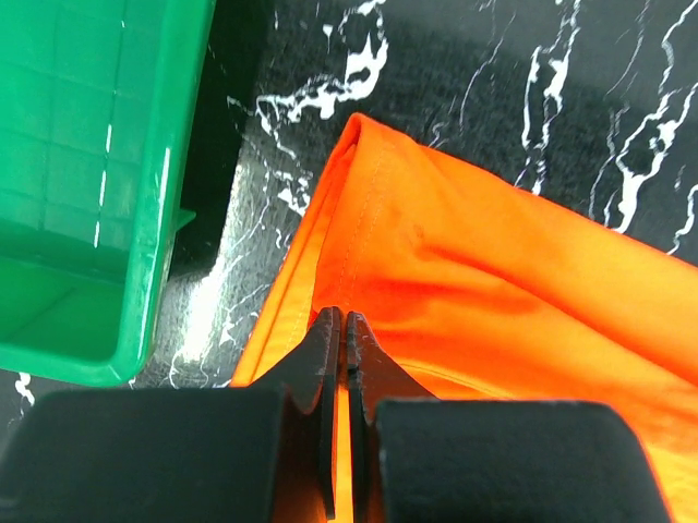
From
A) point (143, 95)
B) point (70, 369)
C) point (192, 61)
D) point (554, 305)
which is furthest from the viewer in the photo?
point (554, 305)

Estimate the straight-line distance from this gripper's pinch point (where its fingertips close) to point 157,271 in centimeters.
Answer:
6.9

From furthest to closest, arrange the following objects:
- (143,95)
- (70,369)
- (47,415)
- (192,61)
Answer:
(143,95), (70,369), (192,61), (47,415)

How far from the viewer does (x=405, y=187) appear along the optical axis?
190 mm

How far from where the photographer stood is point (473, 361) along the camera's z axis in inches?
8.54

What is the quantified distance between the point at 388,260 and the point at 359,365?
0.353ft

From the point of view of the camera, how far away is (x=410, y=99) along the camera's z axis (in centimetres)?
19.6

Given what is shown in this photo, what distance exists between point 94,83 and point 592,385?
287 mm

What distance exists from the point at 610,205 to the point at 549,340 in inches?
3.04

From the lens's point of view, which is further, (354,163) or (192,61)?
(354,163)

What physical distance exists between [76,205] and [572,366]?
0.260 metres

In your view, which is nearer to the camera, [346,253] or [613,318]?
[346,253]

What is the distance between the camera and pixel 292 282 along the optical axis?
0.680 ft

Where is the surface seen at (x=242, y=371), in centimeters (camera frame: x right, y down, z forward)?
(-5.6, 5.5, 22.2)

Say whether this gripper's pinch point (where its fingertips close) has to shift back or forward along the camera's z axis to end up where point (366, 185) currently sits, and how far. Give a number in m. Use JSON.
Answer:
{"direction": "forward", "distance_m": 0.038}

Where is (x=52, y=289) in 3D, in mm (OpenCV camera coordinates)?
(-134, 11, 189)

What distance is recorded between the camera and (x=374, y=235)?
192 millimetres

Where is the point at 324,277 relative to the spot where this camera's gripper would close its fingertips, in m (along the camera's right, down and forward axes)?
(-0.010, -0.014, 0.043)

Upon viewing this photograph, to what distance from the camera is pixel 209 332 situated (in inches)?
8.81

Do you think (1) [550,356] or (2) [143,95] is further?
(1) [550,356]

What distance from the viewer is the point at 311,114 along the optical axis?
7.67 inches

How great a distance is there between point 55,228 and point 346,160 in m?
0.140

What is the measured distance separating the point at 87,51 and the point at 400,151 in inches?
5.49

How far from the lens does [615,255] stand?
21.6 centimetres

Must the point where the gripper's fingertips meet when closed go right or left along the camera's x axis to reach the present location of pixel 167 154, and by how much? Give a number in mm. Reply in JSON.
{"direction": "left", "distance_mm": 58}

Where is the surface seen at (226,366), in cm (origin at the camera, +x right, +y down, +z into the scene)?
(-6.8, 5.5, 23.1)

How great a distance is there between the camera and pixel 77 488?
0.029m
